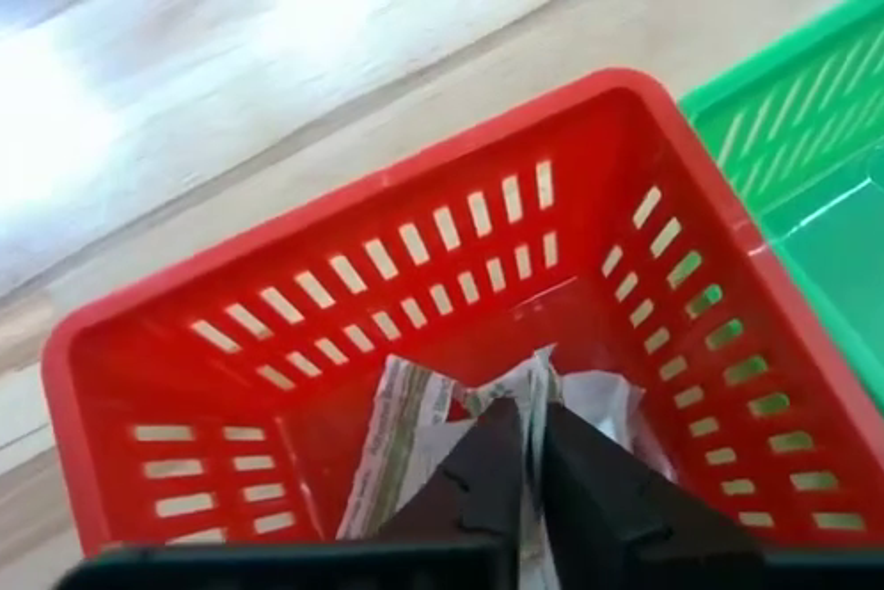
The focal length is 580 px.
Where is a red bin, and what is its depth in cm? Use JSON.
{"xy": [336, 320], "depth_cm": 12.0}
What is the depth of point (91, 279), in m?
0.16
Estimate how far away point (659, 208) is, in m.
0.10
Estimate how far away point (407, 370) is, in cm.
12.9
